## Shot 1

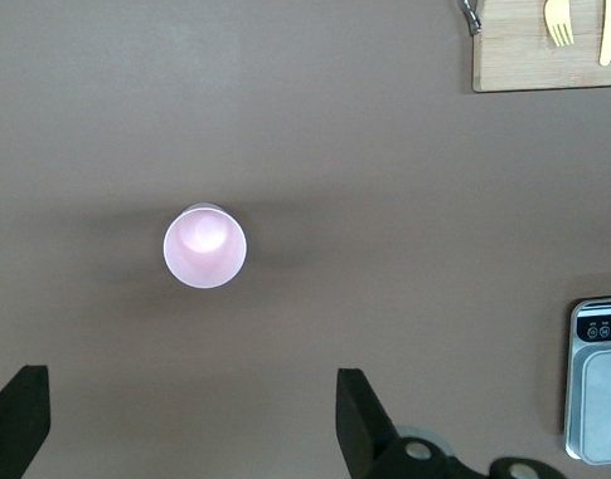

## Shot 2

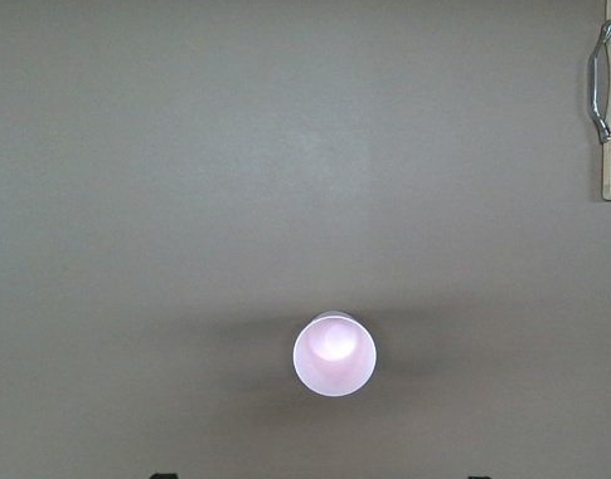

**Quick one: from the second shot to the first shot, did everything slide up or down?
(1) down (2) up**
2

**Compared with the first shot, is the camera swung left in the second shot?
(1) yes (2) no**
1

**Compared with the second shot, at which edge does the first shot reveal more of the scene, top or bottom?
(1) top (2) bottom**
2

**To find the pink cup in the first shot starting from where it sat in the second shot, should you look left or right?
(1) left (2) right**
1

